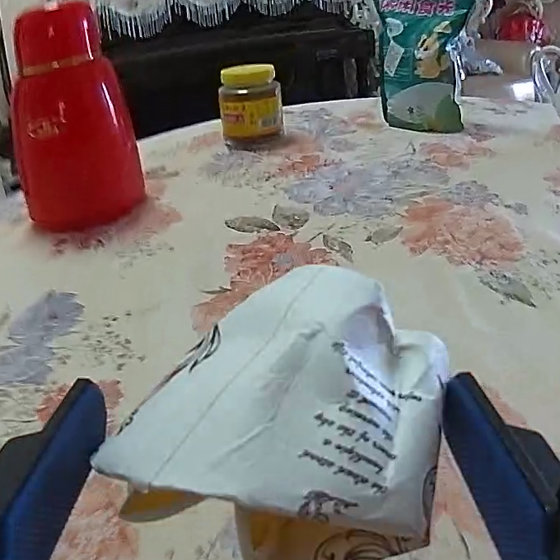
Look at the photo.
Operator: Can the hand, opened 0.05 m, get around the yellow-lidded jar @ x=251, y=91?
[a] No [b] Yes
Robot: [a] No
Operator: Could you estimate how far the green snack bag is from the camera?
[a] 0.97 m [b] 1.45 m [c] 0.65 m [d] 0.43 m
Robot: [c] 0.65 m
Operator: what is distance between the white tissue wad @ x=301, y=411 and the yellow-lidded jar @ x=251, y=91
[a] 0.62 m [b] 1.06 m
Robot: [a] 0.62 m
